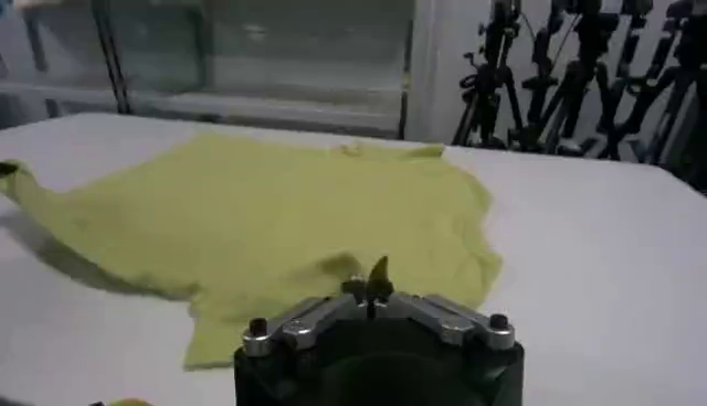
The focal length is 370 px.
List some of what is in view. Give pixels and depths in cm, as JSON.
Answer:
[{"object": "shirt", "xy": [287, 215], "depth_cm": 42.3}]

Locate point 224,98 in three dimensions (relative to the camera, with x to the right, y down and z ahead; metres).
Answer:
(-0.494, -0.412, 1.352)

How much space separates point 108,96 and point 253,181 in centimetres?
120.4

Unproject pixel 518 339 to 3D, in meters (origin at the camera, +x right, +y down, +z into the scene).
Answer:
(0.117, 0.094, 0.265)

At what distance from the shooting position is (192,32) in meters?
1.487

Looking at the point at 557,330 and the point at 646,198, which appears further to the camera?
the point at 646,198

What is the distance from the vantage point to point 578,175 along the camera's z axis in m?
0.559

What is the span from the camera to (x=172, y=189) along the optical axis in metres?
0.478

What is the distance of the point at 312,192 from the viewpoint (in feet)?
1.580

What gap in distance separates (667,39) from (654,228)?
1.114 m

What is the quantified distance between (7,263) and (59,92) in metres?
1.514

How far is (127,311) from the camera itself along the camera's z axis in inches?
11.03

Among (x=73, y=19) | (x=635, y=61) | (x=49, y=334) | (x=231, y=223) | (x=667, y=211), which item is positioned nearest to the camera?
(x=49, y=334)

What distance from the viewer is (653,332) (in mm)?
275

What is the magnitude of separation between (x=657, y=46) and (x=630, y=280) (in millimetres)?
1252

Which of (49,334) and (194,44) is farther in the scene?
(194,44)

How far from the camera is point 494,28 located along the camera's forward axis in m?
1.062

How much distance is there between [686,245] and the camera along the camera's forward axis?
39.0 centimetres
